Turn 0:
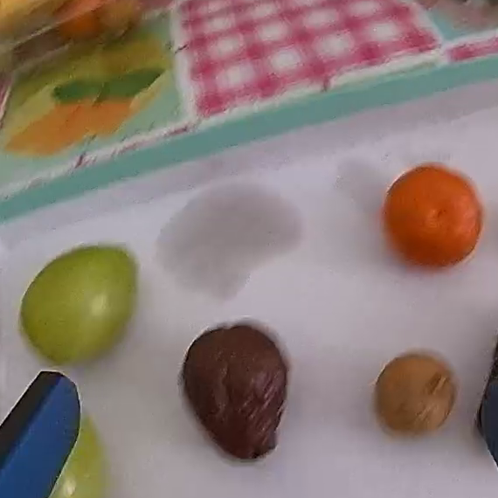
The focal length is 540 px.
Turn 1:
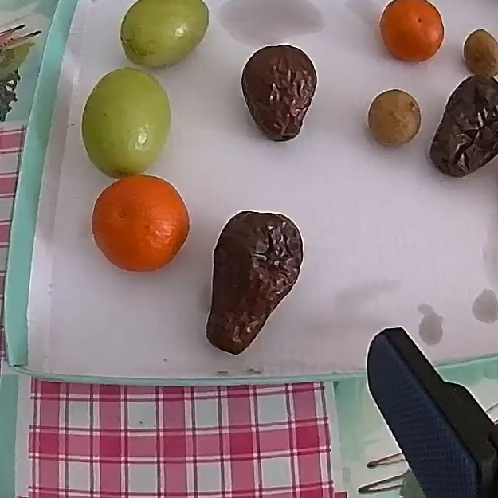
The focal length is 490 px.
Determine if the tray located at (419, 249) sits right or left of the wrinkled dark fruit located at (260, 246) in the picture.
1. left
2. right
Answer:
2
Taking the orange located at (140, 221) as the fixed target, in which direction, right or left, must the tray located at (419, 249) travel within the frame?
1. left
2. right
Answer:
1
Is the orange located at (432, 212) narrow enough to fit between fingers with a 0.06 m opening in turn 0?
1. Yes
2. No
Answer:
1
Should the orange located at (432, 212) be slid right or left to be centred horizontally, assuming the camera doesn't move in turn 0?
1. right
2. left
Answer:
2
